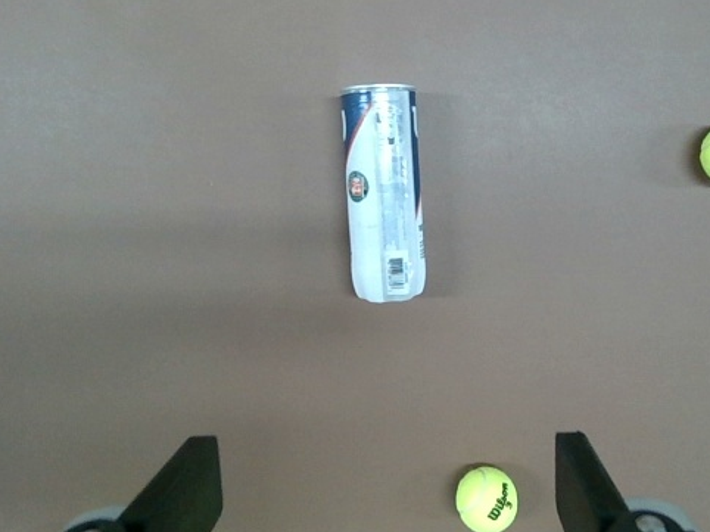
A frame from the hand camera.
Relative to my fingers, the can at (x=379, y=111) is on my left.
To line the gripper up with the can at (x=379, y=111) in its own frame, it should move 1 inch to the left and 5 inches up.
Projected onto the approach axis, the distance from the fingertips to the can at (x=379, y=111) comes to 15 inches.
